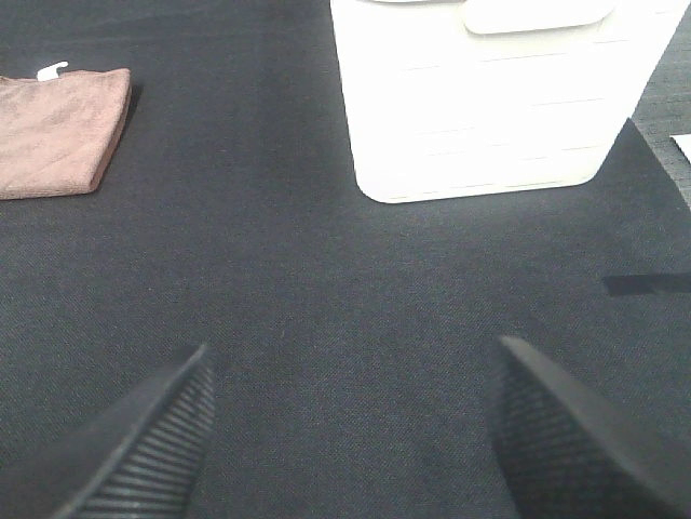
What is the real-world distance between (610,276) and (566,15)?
20.2 centimetres

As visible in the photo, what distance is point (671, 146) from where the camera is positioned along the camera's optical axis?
1.46 metres

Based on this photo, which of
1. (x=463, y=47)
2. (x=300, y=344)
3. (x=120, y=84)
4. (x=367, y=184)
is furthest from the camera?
(x=120, y=84)

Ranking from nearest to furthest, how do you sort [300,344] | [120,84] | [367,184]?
[300,344] < [367,184] < [120,84]

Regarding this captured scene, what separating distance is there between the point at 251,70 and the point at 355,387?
39.5 centimetres

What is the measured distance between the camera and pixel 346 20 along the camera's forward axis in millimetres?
332

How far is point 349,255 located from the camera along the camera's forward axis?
44.2cm

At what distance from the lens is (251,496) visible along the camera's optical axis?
33.0 cm

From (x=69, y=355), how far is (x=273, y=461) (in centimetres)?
17.3

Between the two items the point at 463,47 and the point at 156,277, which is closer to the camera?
the point at 463,47

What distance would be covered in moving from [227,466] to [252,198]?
0.23 m

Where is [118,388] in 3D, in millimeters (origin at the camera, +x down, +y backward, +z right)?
(102, -378, -158)

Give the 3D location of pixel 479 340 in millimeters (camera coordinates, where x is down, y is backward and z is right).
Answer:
(71, -390, 97)

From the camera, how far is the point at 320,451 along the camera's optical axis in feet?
1.13

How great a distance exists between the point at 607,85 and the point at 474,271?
16.1cm

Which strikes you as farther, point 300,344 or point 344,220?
point 344,220

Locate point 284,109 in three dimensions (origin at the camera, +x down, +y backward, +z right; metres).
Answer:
(-0.137, -0.567, -0.064)

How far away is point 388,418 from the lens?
0.36 m

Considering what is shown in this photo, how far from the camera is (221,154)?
527 mm

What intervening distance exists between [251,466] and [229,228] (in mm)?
201

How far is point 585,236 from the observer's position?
0.44 meters

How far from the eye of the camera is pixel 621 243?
0.44 m

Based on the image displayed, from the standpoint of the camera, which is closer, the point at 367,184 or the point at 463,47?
the point at 463,47
